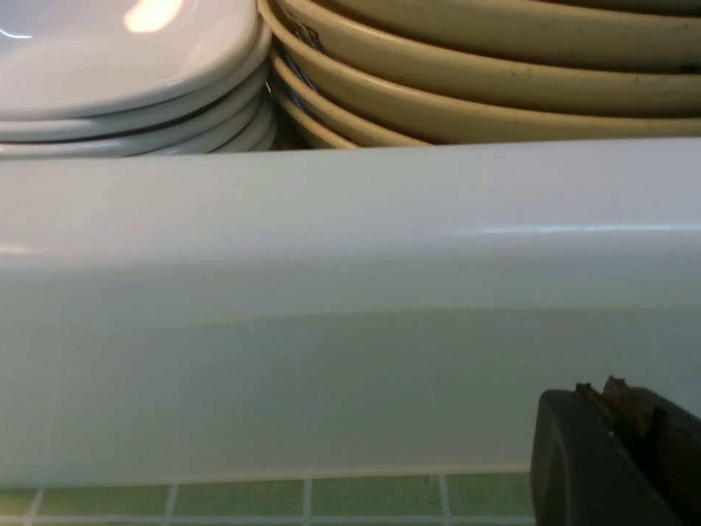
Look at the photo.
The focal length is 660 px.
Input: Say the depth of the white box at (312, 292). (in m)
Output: The white box at (312, 292) has a depth from the camera of 0.146 m.
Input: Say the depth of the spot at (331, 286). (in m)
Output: The spot at (331, 286) has a depth from the camera of 0.145 m.
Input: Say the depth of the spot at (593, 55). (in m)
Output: The spot at (593, 55) has a depth from the camera of 0.191 m.
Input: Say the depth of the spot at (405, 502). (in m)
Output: The spot at (405, 502) has a depth from the camera of 0.215 m.
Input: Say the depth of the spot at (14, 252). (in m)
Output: The spot at (14, 252) has a depth from the camera of 0.140 m.
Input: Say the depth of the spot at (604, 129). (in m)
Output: The spot at (604, 129) has a depth from the camera of 0.204 m.
